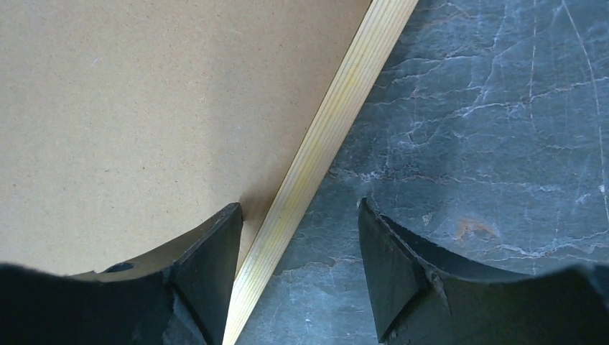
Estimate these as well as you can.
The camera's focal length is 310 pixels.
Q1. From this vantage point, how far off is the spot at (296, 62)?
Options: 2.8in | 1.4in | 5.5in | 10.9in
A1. 5.5in

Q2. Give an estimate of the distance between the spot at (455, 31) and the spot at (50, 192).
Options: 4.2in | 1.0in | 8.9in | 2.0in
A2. 8.9in

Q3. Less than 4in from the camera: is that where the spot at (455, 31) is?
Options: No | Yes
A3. No

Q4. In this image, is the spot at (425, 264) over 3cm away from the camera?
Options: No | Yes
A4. Yes

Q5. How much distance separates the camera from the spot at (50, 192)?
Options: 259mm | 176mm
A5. 176mm

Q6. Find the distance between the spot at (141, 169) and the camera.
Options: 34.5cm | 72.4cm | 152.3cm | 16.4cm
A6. 16.4cm

